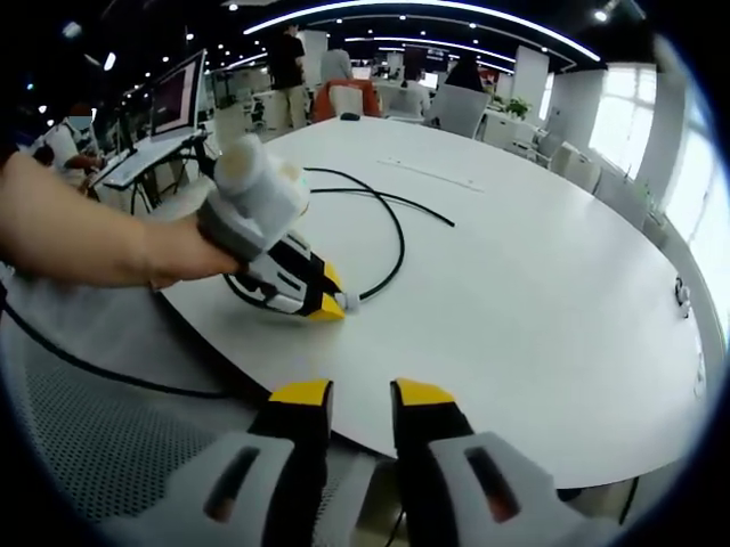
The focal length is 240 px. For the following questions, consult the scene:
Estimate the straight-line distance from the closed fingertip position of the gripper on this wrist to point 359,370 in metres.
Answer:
0.111

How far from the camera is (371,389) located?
21.7 cm

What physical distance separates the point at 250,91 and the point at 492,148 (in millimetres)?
4649

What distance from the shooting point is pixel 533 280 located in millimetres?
322

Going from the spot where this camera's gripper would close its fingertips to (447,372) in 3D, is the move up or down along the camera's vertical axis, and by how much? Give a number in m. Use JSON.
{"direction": "down", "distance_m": 0.039}

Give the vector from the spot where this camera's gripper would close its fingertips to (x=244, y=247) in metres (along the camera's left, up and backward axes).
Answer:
(0.086, 0.081, -0.023)

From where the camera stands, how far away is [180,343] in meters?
0.233

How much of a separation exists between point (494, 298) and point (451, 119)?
1407 millimetres

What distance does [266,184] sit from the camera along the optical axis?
12.4cm

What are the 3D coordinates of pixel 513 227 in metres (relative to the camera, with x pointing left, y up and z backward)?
(-0.305, 0.101, -0.420)

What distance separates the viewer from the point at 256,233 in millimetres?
139

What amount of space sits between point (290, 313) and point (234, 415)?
0.134m

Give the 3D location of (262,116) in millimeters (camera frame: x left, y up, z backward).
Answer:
(1827, 2852, -3318)

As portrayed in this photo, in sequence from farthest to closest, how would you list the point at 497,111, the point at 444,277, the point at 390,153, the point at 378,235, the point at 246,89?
the point at 246,89, the point at 497,111, the point at 390,153, the point at 378,235, the point at 444,277

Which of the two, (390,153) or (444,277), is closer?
(444,277)

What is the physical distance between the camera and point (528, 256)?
1.183 ft

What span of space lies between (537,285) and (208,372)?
1.562 ft

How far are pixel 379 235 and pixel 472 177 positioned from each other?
1.283 feet

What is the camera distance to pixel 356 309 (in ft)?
0.920

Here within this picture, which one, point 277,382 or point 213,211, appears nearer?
point 213,211

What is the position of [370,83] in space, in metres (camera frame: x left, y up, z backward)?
(-0.047, 1.919, -1.830)

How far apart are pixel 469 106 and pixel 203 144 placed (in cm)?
141.0

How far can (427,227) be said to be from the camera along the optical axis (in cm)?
39.5

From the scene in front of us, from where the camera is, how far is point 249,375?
216mm

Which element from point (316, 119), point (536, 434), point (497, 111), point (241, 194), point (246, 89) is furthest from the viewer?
point (246, 89)

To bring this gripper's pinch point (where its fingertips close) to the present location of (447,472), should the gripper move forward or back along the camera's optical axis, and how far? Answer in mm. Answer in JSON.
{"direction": "back", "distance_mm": 80}
